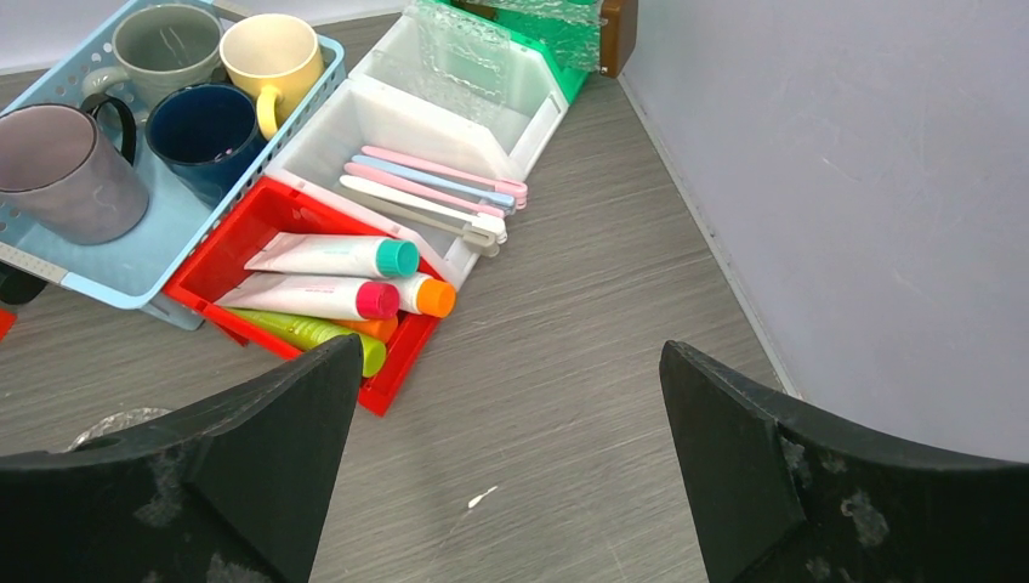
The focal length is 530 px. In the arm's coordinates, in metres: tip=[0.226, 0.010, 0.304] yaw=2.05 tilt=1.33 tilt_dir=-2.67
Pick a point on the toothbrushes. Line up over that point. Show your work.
Toothbrushes: at (435, 181)
Going straight down, the gripper lands at: (492, 475)
Offset right in the image ≈ -0.060 m
Offset up in the image ≈ 0.252 m
Image right, in the arm's axes = (cos(yaw), sin(yaw)) = (cos(2.05), sin(2.05)) = (-0.461, 0.887)
Image up, in the arm's axes = (-sin(yaw), cos(yaw)) = (-0.887, -0.461)
Move = offset right × image right + offset up × image up = -0.060 × (-0.461, 0.887) + 0.252 × (-0.887, -0.461) = (-0.196, -0.169) m
New position = tip + move = (0.226, 0.010) + (-0.196, -0.169) = (0.030, -0.159) m
Distance to move = √((-0.196)² + (-0.169)²) = 0.259 m
Lined up before the move (within 0.02 m)? 0.259 ≥ 0.02, so no
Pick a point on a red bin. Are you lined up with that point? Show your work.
Red bin: at (225, 249)
Going straight down, the gripper lands at: (492, 475)
Offset right in the image ≈ -0.216 m
Offset up in the image ≈ 0.159 m
Image right, in the arm's axes = (cos(yaw), sin(yaw)) = (cos(2.05), sin(2.05)) = (-0.461, 0.887)
Image up, in the arm's axes = (-sin(yaw), cos(yaw)) = (-0.887, -0.461)
Move = offset right × image right + offset up × image up = -0.216 × (-0.461, 0.887) + 0.159 × (-0.887, -0.461) = (-0.041, -0.265) m
New position = tip + move = (0.226, 0.010) + (-0.041, -0.265) = (0.185, -0.255) m
Distance to move = √((-0.041)² + (-0.265)²) = 0.268 m
Lined up (within 0.02 m)? 0.268 ≥ 0.02, so no
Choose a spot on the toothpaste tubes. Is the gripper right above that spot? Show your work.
Toothpaste tubes: at (322, 295)
Going straight down, the gripper lands at: (492, 475)
Offset right in the image ≈ -0.129 m
Offset up in the image ≈ 0.114 m
Image right, in the arm's axes = (cos(yaw), sin(yaw)) = (cos(2.05), sin(2.05)) = (-0.461, 0.887)
Image up, in the arm's axes = (-sin(yaw), cos(yaw)) = (-0.887, -0.461)
Move = offset right × image right + offset up × image up = -0.129 × (-0.461, 0.887) + 0.114 × (-0.887, -0.461) = (-0.042, -0.167) m
New position = tip + move = (0.226, 0.010) + (-0.042, -0.167) = (0.184, -0.157) m
Distance to move = √((-0.042)² + (-0.167)²) = 0.172 m
Lined up (within 0.02 m)? 0.172 ≥ 0.02, so no
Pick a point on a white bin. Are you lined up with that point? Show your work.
White bin: at (352, 134)
Going straight down, the gripper lands at: (492, 475)
Offset right in the image ≈ -0.142 m
Offset up in the image ≈ 0.304 m
Image right, in the arm's axes = (cos(yaw), sin(yaw)) = (cos(2.05), sin(2.05)) = (-0.461, 0.887)
Image up, in the arm's axes = (-sin(yaw), cos(yaw)) = (-0.887, -0.461)
Move = offset right × image right + offset up × image up = -0.142 × (-0.461, 0.887) + 0.304 × (-0.887, -0.461) = (-0.204, -0.266) m
New position = tip + move = (0.226, 0.010) + (-0.204, -0.266) = (0.022, -0.256) m
Distance to move = √((-0.204)² + (-0.266)²) = 0.335 m
Lined up (within 0.02 m)? 0.335 ≥ 0.02, so no
